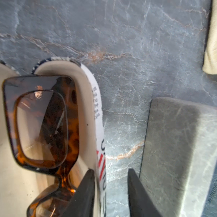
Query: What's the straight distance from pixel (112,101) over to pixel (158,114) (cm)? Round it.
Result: 5 cm.
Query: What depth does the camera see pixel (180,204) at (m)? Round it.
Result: 0.10 m.
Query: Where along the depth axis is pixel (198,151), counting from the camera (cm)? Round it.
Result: 9 cm.
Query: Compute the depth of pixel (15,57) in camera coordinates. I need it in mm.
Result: 92 mm.
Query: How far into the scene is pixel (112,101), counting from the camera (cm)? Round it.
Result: 13 cm.
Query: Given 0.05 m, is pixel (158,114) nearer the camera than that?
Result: No.
